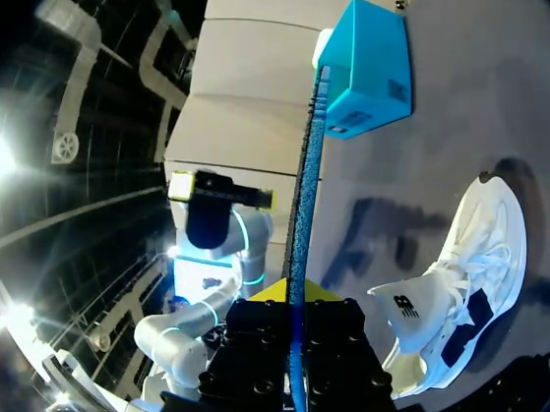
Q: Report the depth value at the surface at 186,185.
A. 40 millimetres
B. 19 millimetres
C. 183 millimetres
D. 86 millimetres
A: C
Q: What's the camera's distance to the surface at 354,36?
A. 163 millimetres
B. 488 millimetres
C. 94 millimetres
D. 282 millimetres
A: D
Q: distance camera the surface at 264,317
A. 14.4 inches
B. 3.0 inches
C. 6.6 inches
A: B
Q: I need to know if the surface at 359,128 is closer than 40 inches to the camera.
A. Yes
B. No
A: A
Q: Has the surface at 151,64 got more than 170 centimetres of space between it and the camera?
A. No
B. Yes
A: B
